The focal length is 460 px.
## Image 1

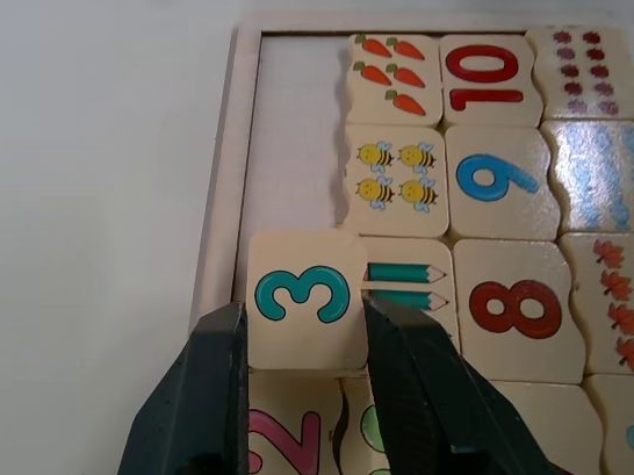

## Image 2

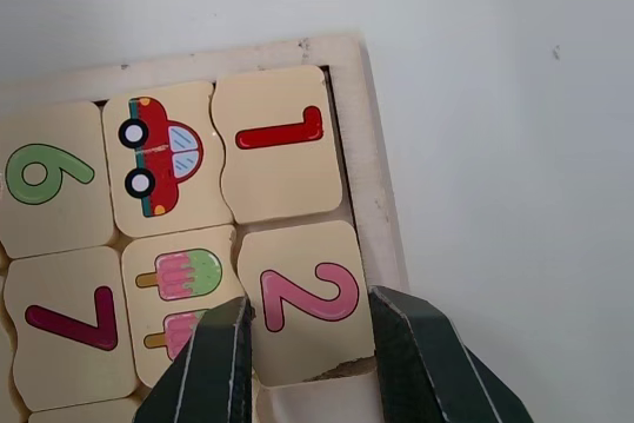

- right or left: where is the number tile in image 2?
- Left
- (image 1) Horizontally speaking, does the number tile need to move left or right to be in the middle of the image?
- Left
